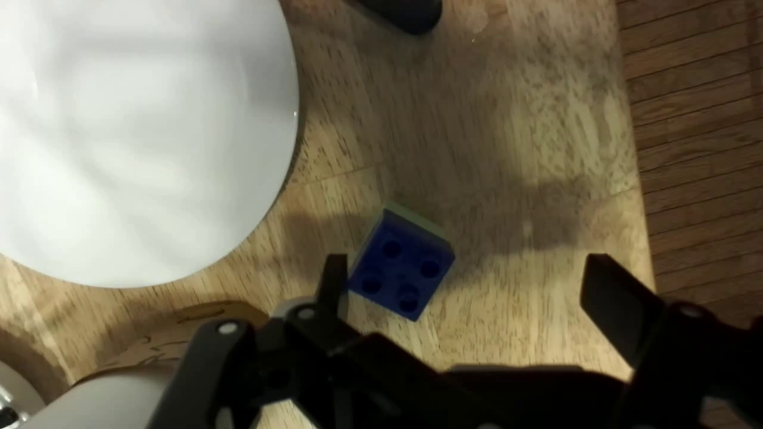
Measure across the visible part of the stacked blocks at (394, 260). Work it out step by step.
Real span ≈ 3.3 cm
Edge pixels: (365, 243), (438, 286)
Span in pixels = √((438 − 365)² + (286 − 243)²) = 85 px
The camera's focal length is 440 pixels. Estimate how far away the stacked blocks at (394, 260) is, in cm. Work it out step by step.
Depth = focal length × real span ÷ span in pixels = 440 × 3.3 ÷ 85 = 17.1 cm
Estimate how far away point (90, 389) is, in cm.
15.4
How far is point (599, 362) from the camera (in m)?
0.220
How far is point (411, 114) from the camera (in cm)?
19.3
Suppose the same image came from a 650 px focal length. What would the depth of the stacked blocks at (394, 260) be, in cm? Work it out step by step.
Depth = focal length × real span ÷ span in pixels = 650 × 3.3 ÷ 85 = 25.2 cm
